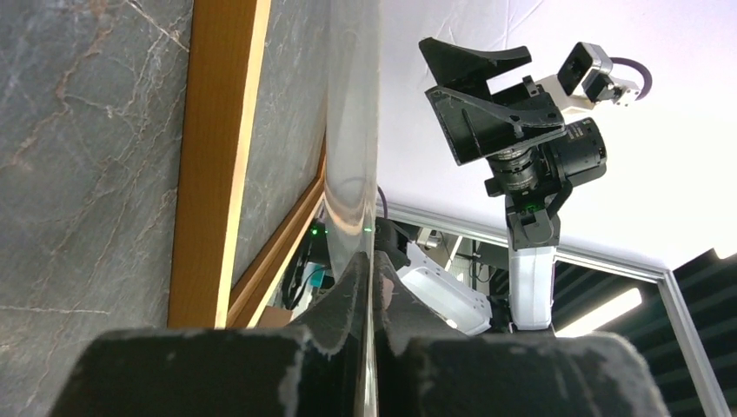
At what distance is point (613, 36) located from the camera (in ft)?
1.868

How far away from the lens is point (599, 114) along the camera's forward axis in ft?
2.192

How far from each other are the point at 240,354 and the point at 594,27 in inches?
27.35

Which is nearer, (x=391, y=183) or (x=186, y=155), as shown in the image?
(x=186, y=155)

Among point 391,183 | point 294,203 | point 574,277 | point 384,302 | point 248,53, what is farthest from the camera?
point 574,277

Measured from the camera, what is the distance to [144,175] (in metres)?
0.118

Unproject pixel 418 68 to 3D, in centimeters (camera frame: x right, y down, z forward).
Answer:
(7.6, -24.5, 64.9)

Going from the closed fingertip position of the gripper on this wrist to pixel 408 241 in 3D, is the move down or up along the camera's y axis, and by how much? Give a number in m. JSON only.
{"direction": "down", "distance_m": 0.029}

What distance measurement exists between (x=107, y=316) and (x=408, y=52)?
60.9cm

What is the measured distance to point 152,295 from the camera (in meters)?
0.141

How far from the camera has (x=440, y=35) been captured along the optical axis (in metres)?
0.599

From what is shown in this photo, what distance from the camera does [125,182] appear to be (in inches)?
4.28

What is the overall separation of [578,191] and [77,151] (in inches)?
34.99

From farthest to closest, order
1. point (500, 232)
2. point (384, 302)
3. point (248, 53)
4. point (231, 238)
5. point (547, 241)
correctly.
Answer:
point (500, 232)
point (547, 241)
point (231, 238)
point (248, 53)
point (384, 302)

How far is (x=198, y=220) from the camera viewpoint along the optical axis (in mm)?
144

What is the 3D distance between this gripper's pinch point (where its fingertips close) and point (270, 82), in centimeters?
13.4

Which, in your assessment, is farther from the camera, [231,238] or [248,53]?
[231,238]

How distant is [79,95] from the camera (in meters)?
0.084

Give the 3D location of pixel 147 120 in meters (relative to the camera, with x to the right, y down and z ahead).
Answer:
(-0.068, -0.027, 0.111)

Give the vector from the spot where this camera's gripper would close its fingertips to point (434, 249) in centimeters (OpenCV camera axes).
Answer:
(16.8, 9.3, 90.1)

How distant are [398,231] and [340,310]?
0.487 m

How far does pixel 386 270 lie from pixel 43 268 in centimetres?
8.6

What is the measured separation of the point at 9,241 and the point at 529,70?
0.685 metres

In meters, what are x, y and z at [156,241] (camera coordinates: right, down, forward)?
(-0.079, 0.011, 0.135)

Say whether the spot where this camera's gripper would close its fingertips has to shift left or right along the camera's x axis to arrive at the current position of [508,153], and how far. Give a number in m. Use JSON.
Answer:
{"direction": "right", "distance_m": 0.148}

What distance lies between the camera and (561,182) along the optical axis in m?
0.445

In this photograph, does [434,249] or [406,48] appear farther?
[434,249]
